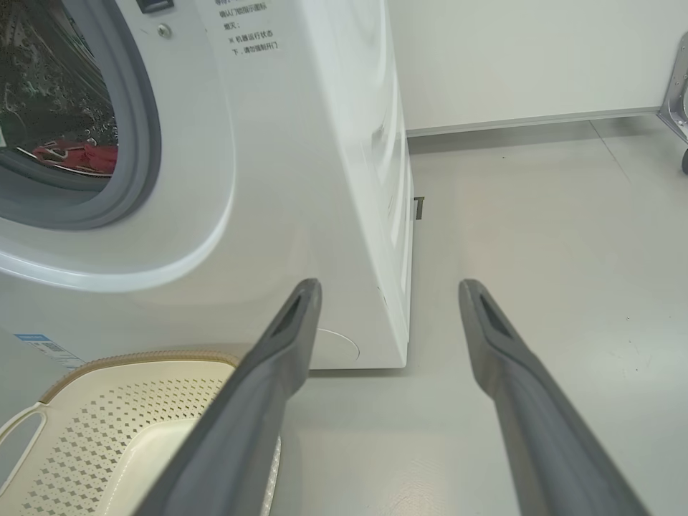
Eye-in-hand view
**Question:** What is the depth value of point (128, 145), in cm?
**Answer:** Point (128, 145) sits about 27.6 centimeters away.

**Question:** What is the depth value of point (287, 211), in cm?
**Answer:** Point (287, 211) sits about 28.1 centimeters away.

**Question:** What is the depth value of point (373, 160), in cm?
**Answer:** Point (373, 160) sits about 32.0 centimeters away.

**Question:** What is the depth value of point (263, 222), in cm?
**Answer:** Point (263, 222) sits about 29.4 centimeters away.

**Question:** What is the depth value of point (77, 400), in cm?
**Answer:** Point (77, 400) sits about 43.7 centimeters away.

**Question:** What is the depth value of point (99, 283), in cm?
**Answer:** Point (99, 283) sits about 40.4 centimeters away.

